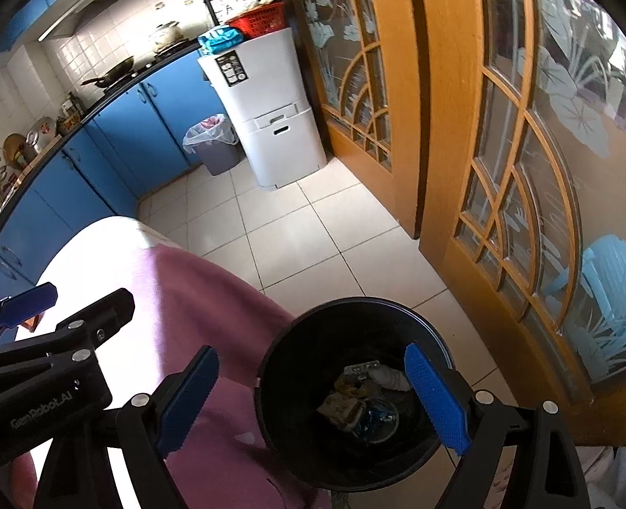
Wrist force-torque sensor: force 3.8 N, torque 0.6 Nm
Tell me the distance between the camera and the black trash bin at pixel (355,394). Around 39.5 centimetres
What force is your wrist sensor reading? 3.8 N
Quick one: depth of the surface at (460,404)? Around 6.1 centimetres
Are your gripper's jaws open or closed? Open
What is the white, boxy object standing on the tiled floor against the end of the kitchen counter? It looks like a small white kitchen appliance with a label on its front.
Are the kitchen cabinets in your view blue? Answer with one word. Yes
